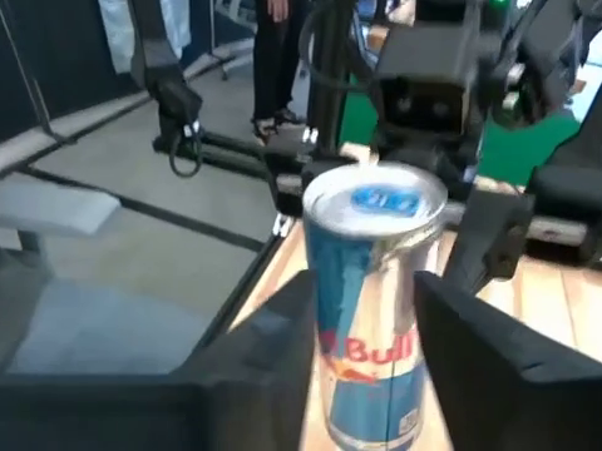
From the viewpoint of this photo, the spot at pixel (122, 355) is 0.593 m away.
From the viewpoint of this photo, the spot at pixel (266, 83) is 2.536 m away.
From the viewpoint of this photo, the spot at pixel (504, 302) is 0.487 m away.
